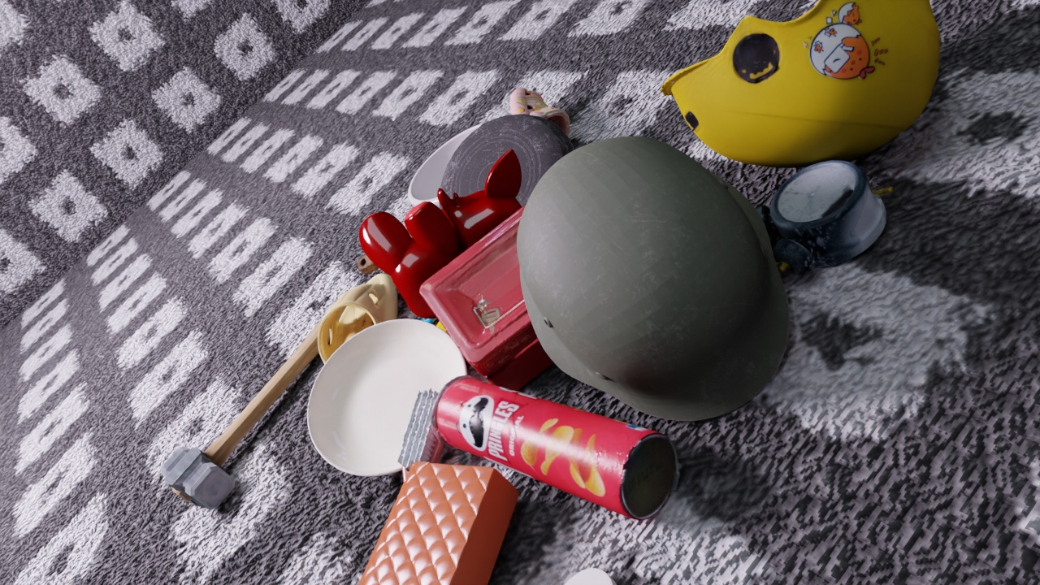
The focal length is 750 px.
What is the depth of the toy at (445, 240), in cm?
84.4
